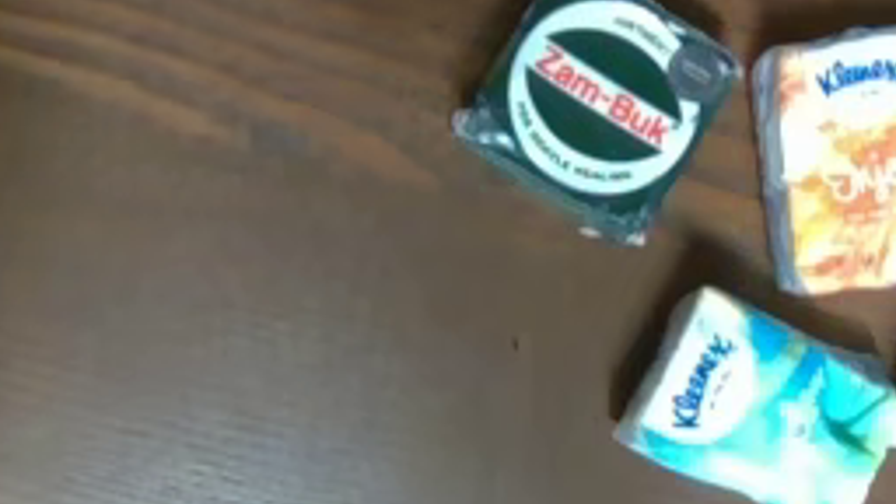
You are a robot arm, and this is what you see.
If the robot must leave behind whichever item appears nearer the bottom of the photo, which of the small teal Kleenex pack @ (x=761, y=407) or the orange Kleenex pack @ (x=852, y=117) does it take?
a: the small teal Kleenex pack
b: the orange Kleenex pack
b: the orange Kleenex pack

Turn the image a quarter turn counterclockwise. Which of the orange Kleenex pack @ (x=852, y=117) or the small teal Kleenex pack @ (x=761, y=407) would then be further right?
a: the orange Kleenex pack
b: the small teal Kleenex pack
b: the small teal Kleenex pack

